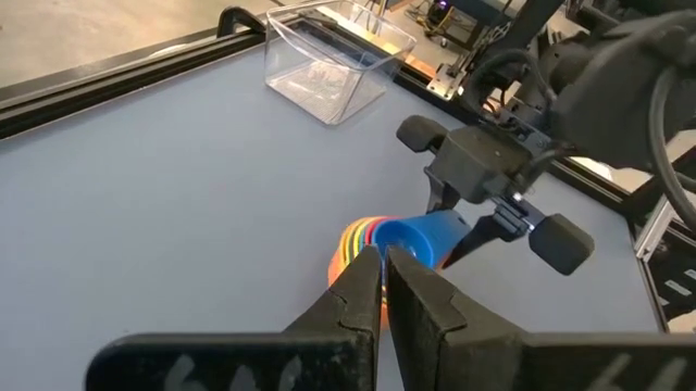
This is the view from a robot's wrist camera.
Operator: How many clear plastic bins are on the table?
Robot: One
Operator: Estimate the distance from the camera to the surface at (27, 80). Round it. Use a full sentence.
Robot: The distance between the lens and the surface at (27, 80) is 147 cm.
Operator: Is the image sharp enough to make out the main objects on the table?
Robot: Yes, it is a little soft, but the main objects are easy to make out.
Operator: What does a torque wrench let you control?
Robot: It lets you control how tightly a bolt or nut is turned.
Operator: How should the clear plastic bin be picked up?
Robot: Grip it gently by a side wall or the rim so the thin plastic doesn't crack.
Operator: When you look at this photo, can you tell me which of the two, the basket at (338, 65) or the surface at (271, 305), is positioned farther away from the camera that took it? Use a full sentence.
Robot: Between the basket at (338, 65) and the surface at (271, 305), the more distant from the lens is the basket at (338, 65).
